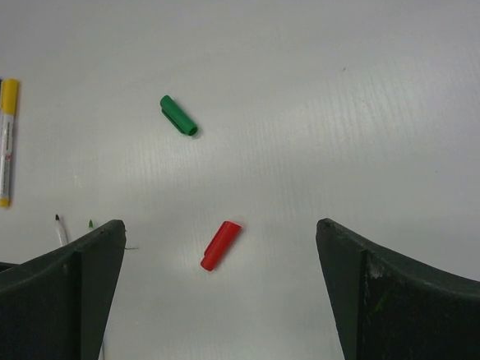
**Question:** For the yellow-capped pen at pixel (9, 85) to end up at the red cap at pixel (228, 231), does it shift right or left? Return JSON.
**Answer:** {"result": "right"}

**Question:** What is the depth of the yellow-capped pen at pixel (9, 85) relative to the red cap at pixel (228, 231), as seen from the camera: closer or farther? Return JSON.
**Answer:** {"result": "farther"}

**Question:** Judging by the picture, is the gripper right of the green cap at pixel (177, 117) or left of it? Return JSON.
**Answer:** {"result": "right"}

